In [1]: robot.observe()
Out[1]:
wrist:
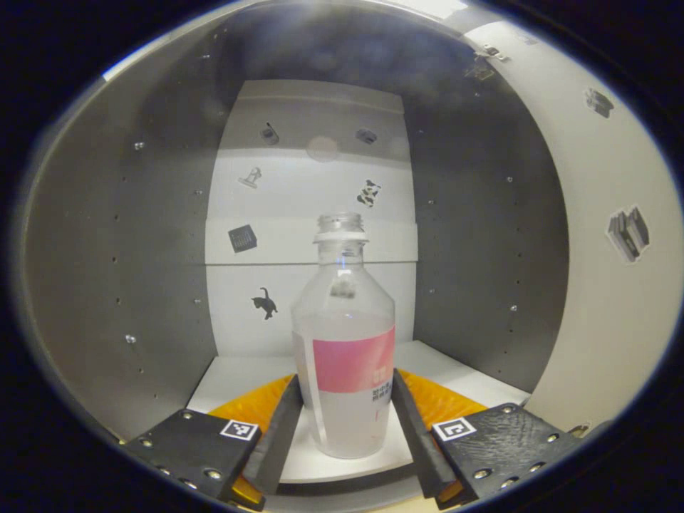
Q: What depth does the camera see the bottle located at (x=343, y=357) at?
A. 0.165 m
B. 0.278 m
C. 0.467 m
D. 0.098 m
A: D
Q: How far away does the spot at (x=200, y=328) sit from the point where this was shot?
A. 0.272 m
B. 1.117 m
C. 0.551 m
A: A
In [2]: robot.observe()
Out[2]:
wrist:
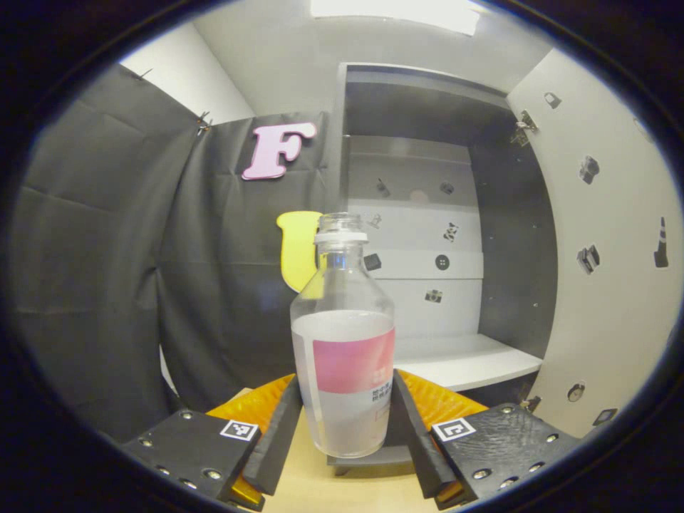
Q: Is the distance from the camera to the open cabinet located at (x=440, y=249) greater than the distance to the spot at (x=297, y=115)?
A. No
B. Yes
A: A
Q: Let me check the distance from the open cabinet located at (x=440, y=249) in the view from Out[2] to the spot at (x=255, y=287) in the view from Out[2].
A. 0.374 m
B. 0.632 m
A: B
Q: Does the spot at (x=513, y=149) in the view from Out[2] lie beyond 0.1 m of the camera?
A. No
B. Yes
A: B
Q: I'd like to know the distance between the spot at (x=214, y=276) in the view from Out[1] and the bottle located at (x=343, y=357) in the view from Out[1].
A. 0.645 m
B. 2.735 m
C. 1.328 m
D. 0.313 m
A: D
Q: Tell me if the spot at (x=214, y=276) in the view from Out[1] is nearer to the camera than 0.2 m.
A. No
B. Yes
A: A
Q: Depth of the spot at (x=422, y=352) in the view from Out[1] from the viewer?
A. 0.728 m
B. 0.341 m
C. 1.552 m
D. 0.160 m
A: B
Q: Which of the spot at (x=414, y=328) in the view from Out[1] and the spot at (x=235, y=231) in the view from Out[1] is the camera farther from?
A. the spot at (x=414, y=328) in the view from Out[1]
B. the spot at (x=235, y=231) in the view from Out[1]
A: A
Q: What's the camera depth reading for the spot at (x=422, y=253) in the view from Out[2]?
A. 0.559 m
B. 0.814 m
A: A
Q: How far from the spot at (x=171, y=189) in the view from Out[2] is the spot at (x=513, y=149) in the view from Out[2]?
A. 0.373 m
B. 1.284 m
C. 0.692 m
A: B
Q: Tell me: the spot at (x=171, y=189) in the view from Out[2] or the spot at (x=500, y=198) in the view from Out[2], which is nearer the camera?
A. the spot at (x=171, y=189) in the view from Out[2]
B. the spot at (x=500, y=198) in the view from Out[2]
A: B
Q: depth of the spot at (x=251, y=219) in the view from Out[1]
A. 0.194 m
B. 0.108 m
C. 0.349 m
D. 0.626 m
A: C
